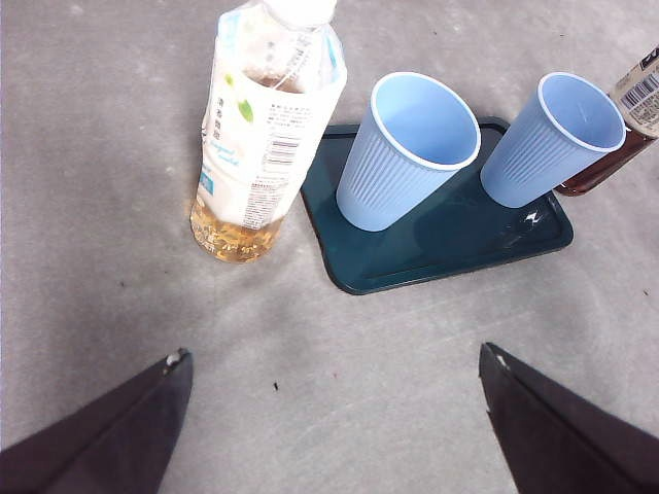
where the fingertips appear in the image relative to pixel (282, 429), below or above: Above.
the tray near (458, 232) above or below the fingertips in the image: Above.
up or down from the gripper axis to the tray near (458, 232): Down.
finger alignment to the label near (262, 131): Left by 3.6 centimetres, up by 4.6 centimetres.
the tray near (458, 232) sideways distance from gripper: Right by 10.7 centimetres.
